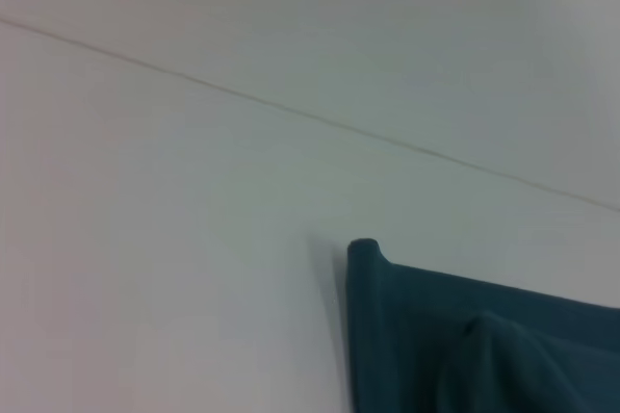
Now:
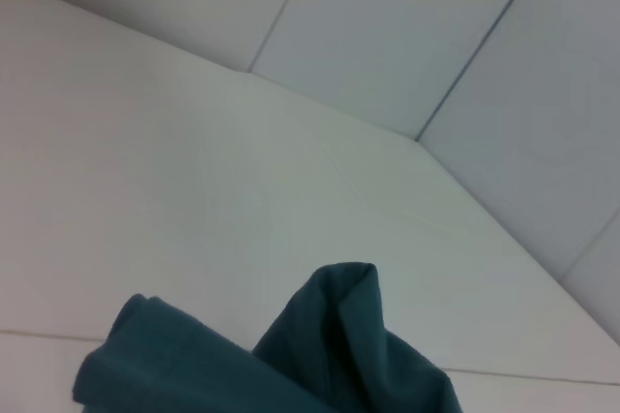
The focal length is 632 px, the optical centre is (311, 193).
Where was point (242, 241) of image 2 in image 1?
[601, 107]
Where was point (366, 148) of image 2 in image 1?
out of view
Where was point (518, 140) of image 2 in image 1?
out of view
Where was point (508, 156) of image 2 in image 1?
out of view
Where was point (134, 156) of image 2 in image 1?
[488, 12]
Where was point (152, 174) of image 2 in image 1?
[506, 31]
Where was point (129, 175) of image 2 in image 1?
[486, 29]
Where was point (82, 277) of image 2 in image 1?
[467, 115]
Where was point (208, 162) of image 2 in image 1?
[554, 26]
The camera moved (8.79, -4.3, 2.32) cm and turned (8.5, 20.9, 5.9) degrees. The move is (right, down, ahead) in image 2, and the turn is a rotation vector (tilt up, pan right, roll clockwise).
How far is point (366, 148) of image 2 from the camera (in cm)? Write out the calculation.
Same point in image 1: out of view, so can't triangulate
Depth ≈ 99.5 cm
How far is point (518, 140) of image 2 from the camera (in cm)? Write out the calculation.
Same point in image 1: out of view, so can't triangulate
Depth ≈ 105.6 cm
